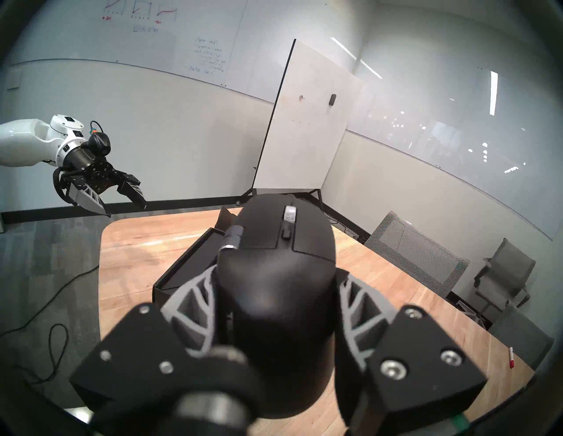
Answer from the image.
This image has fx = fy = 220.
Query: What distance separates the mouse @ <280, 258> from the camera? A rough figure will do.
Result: roughly 10 cm
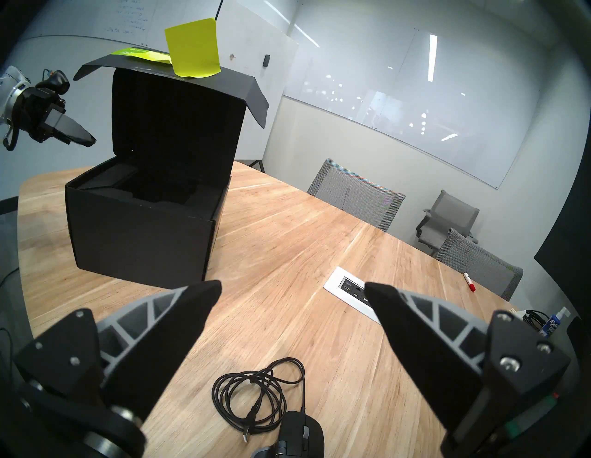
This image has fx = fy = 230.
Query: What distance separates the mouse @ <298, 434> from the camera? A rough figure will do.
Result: roughly 21 cm
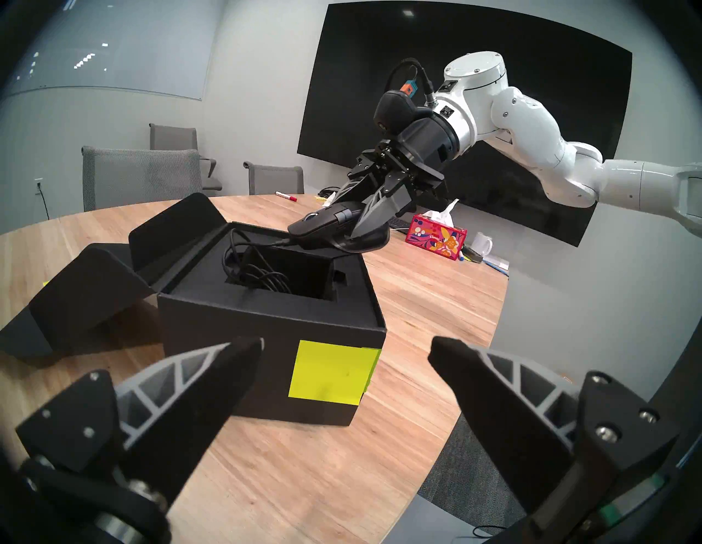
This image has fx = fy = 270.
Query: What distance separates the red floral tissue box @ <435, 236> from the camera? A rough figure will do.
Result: roughly 110 cm
